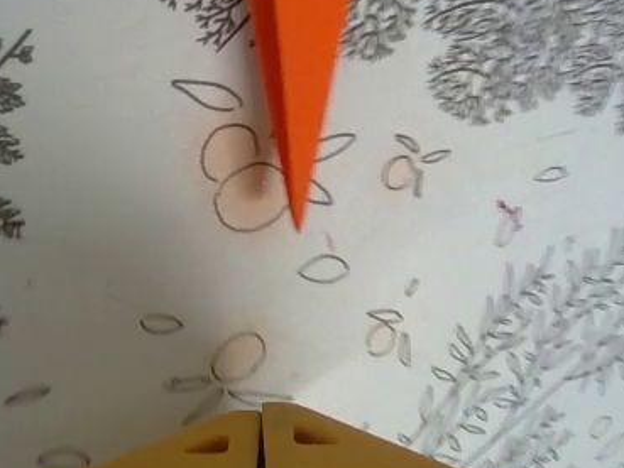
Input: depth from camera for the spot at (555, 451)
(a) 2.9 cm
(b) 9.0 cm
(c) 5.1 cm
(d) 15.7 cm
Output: d
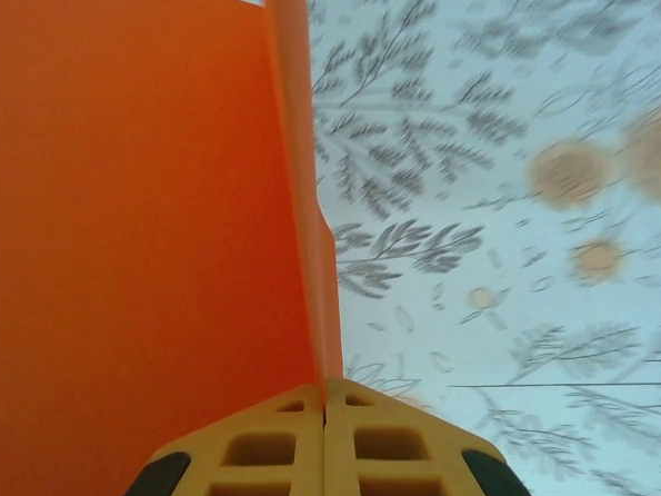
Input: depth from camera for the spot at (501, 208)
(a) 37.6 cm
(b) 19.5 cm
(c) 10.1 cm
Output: b
